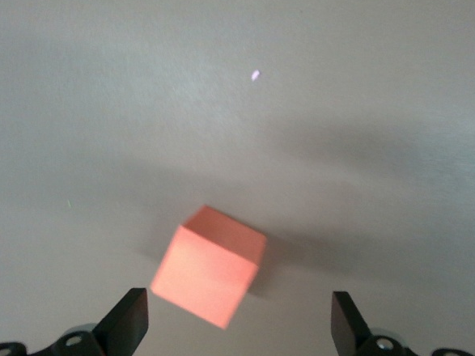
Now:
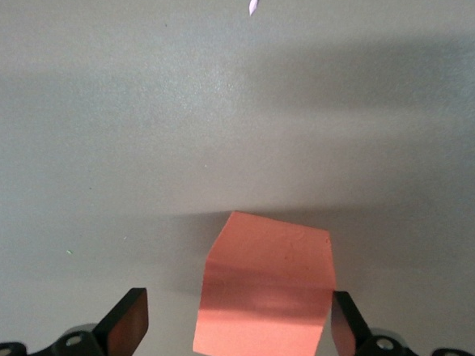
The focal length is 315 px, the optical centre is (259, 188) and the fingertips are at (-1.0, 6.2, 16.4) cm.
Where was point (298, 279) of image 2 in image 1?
[235, 256]
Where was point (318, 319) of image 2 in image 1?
[242, 286]
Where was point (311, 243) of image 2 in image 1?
[252, 240]
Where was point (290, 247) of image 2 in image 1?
[237, 238]
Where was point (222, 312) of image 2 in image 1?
[179, 267]
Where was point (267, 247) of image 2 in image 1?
[222, 233]
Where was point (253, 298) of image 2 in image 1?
[203, 262]
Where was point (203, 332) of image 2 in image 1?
[162, 278]
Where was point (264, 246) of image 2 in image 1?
[220, 232]
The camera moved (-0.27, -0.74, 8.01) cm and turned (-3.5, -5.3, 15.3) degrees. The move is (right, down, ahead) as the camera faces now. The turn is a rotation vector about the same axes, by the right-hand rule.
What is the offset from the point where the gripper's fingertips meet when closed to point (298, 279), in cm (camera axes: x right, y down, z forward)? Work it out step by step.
In image 1: (235, 256)
Lens distortion: small
Without the rotation = (235, 256) rotated by (3.5, 5.3, -15.3) degrees = (280, 236)
Shift in y = 236 − 279 = -43 px
Pixels from centre = 236 − 188 = 48 px
Depth = (focal length × move down − pixels from centre × move ahead) / shift = (315 × (-0.74) − 48 × 8.01) / (-43) = (-233.1 − 384.48) / (-43) = -617.58 / (-43) = 14.4 cm
Right of the camera = (x − centre x) × depth / focal length = (298 − 259) × 14.4 / 315 = 1.8 cm
Down from the camera = (y − centre y) × depth / focal length = (279 − 188) × 14.4 / 315 = 4.2 cm
From the fingertips = (right, down, depth) − fingertips = (1.8, 4.2, 14.4) − (-1.0, 6.2, 16.4) = (2.8, -2.0, -2.0) cm
Between the fingers? no
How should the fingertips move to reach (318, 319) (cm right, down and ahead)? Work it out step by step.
In image 1: (242, 286)
Lens distortion: small
Without the rotation = (242, 286) rotated by (3.5, 5.3, -15.3) degrees = (294, 263)
Shift in y = 263 − 319 = -56 px
Pixels from centre = 263 − 188 = 75 px
Depth = (focal length × move down − pixels from centre × move ahead) / shift = (315 × (-0.74) − 75 × 8.01) / (-56) = (-233.1 − 600.75) / (-56) = -833.85 / (-56) = 14.9 cm
Right of the camera = (x − centre x) × depth / focal length = (318 − 259) × 14.9 / 315 = 2.8 cm
Down from the camera = (y − centre y) × depth / focal length = (319 − 188) × 14.9 / 315 = 6.2 cm
From the fingertips = (right, down, depth) − fingertips = (2.8, 6.2, 14.9) − (-1.0, 6.2, 16.4) = (3.8, 0.0, -1.5) cm
Between the fingers? maybe
